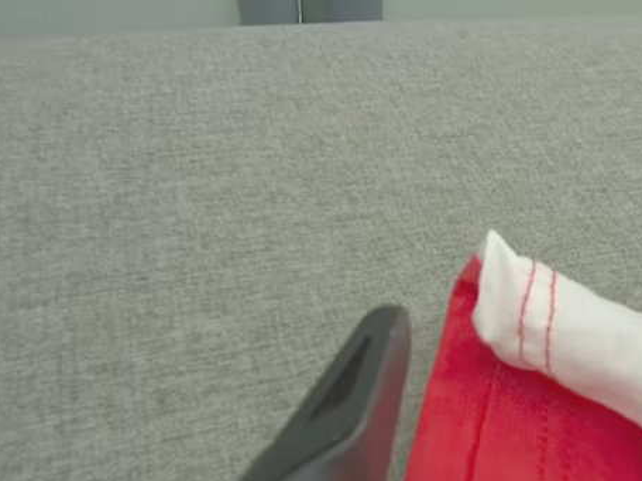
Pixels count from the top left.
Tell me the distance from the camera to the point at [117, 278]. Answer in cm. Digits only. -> 16.8
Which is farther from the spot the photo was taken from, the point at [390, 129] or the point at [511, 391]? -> point at [390, 129]
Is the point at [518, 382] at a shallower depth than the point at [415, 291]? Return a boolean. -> true
